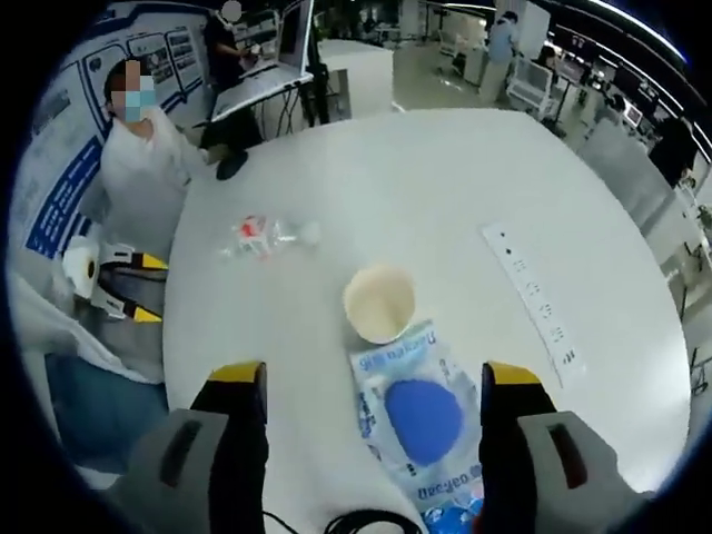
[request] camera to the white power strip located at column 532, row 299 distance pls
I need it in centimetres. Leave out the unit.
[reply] 28.3
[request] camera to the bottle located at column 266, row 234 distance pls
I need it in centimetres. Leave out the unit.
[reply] 29.7
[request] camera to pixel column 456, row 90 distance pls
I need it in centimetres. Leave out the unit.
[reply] 275.8
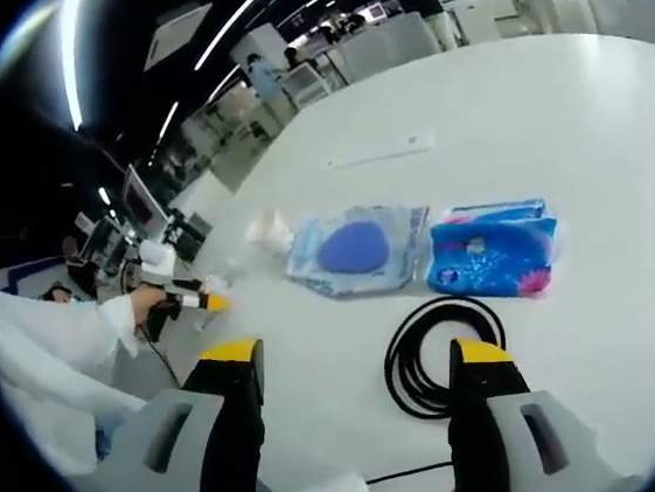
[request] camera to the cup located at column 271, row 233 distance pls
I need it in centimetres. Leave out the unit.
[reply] 35.2
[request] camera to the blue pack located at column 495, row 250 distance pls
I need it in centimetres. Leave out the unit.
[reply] 20.0
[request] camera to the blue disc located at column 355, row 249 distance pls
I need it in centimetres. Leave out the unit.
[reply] 32.0
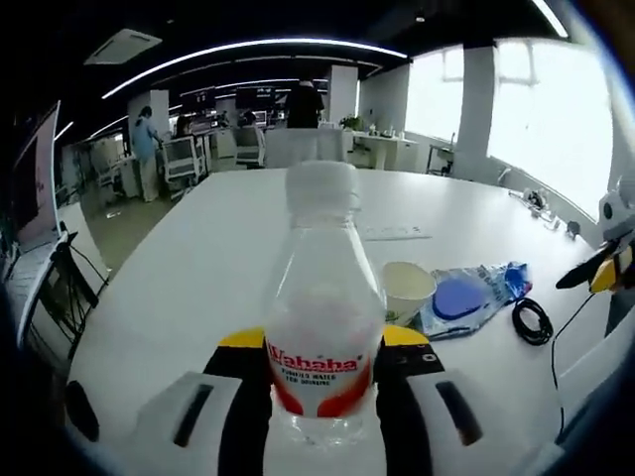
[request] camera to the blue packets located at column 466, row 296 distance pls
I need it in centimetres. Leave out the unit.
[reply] 28.3
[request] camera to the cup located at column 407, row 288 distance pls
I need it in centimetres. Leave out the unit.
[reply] 23.9
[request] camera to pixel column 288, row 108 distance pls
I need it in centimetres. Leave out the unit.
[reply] 229.6
